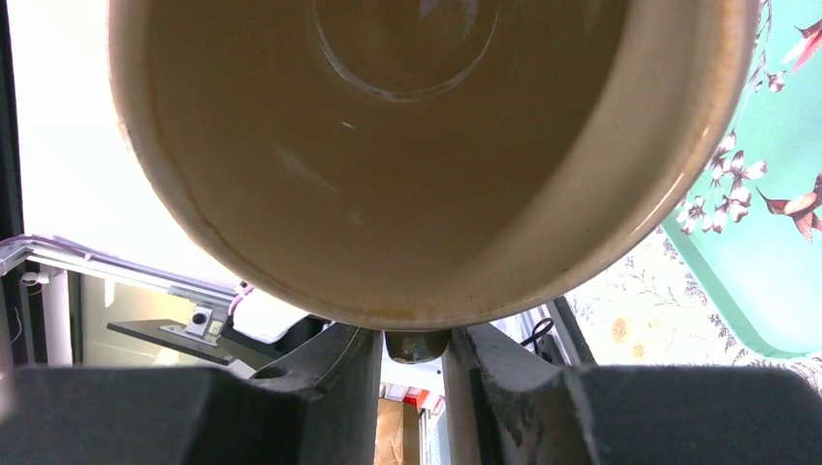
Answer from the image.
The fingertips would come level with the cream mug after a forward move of 0.3 inches.
